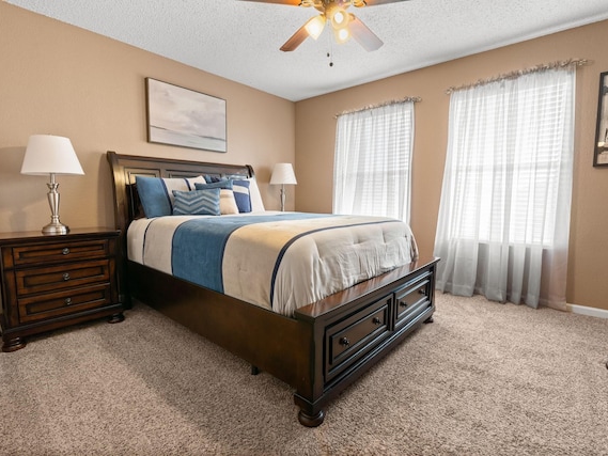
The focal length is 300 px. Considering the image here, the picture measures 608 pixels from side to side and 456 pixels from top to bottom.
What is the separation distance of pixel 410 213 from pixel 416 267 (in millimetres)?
1617

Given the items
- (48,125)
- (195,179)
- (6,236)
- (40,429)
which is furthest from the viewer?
(195,179)

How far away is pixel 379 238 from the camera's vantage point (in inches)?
82.9

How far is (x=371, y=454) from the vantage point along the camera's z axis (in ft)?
4.08

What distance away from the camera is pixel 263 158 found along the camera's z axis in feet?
14.5

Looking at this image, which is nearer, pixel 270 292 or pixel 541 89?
pixel 270 292

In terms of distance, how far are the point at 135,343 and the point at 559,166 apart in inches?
150

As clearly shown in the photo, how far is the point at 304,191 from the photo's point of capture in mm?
4809

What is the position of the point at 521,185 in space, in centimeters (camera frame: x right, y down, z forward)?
(210, -41, 296)

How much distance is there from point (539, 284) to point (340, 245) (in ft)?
7.68

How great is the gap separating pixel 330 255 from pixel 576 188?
102 inches

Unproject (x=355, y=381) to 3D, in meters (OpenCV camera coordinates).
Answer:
(0.29, 0.87, 1.73)

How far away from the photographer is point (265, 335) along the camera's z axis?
1587mm

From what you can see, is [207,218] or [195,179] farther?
[195,179]

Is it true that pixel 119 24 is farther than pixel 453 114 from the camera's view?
No

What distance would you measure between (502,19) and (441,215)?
6.00 feet

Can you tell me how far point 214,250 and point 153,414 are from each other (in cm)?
88

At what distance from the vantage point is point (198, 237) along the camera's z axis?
2.01 meters

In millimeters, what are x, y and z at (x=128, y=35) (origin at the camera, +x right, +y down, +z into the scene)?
(-1659, -1820, 2861)

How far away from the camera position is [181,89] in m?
3.40

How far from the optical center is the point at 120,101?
9.80 ft

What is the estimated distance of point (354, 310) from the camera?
5.30 ft

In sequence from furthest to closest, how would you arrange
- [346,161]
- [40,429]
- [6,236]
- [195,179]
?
[346,161], [195,179], [6,236], [40,429]
